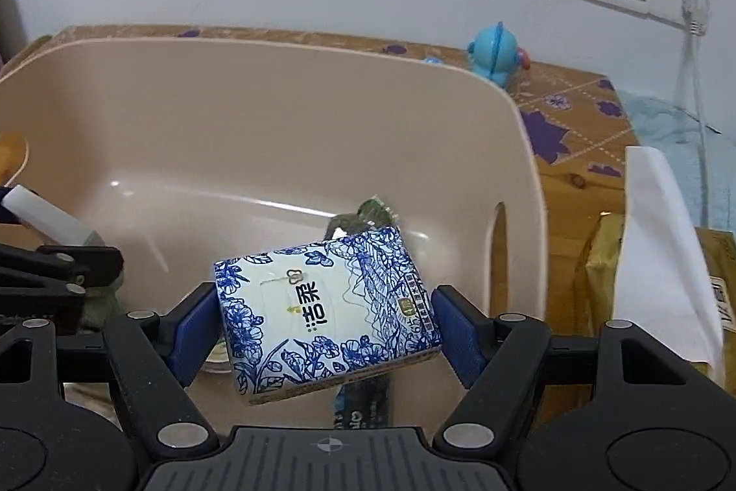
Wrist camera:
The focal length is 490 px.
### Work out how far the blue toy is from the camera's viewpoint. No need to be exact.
419mm.

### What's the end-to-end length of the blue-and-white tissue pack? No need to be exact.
57mm.

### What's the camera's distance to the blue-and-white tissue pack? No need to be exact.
128mm.

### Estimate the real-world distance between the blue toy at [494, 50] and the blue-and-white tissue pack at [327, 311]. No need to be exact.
365mm.

